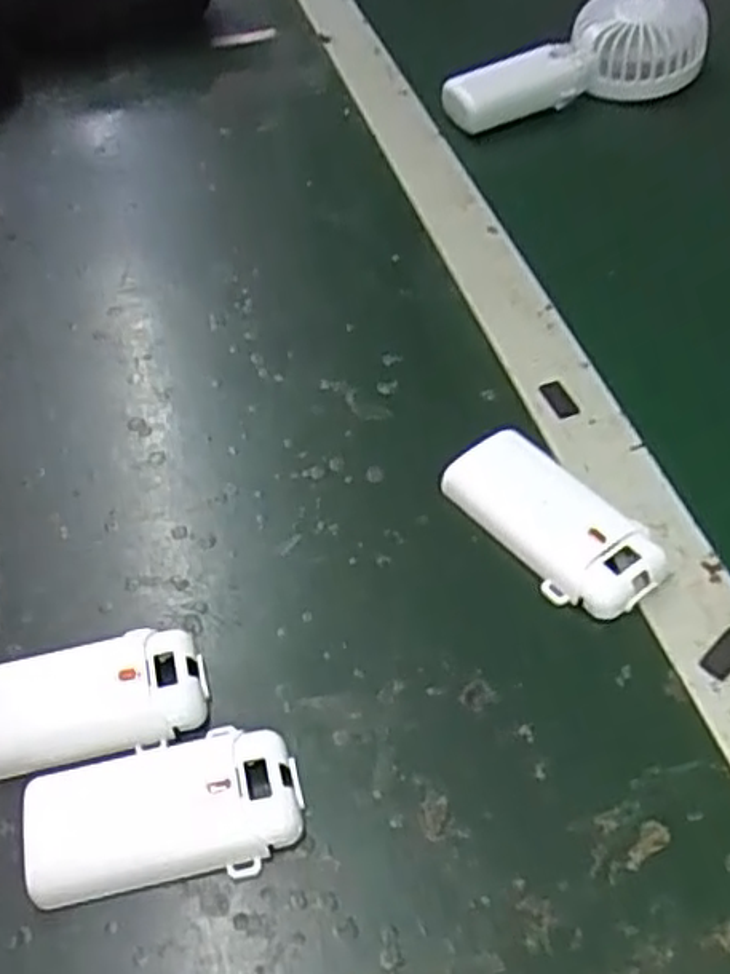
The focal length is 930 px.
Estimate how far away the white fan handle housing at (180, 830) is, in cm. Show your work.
Edges: (21, 837), (302, 791)
Real size ≈ 9.7 cm
Size in the image = √((302 − 21)² + (837 − 791)²) = 285 px
Distance = focal length × real size ÷ size in the image = 930 × 9.7 ÷ 285 = 31.7 cm
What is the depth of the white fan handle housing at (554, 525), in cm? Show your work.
Edges: (476, 444), (637, 604)
Real size ≈ 9.4 cm
Size in the image = √((637 − 476)² + (604 − 444)²) = 227 px
Distance = focal length × real size ÷ size in the image = 930 × 9.4 ÷ 227 = 38.5 cm
